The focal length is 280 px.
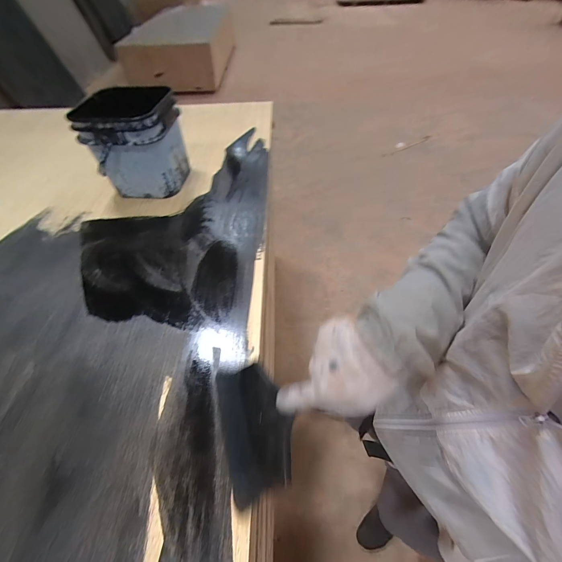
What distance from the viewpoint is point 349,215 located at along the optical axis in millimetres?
2166

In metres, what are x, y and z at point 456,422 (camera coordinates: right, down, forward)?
(0.199, 0.160, 0.314)

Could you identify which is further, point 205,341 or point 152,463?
point 205,341

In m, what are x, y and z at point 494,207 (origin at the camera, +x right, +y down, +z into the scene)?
(0.239, -0.083, 0.310)

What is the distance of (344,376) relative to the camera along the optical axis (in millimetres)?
297

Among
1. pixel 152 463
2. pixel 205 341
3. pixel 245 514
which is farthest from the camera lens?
pixel 205 341

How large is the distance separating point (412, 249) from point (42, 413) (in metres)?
1.942

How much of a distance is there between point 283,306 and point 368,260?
2.234 ft

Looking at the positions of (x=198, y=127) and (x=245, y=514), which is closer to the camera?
(x=245, y=514)

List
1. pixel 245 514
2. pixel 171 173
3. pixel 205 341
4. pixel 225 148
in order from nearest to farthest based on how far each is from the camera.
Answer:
pixel 245 514, pixel 205 341, pixel 171 173, pixel 225 148

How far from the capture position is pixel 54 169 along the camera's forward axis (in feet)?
2.816

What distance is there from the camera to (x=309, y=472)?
110.7 centimetres

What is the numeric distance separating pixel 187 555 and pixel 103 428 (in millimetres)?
200

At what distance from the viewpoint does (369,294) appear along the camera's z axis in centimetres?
162.5

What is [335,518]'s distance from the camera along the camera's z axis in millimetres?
1039

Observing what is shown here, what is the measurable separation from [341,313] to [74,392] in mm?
1319

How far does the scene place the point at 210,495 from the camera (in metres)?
0.348

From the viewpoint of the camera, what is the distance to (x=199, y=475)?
0.362 metres

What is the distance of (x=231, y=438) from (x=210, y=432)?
0.105 feet

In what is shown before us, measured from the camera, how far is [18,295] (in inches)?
21.85

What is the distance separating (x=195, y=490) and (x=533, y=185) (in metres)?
0.492

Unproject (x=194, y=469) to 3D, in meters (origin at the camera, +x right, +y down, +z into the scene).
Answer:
(-0.115, 0.250, 0.366)

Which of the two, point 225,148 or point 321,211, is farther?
point 321,211
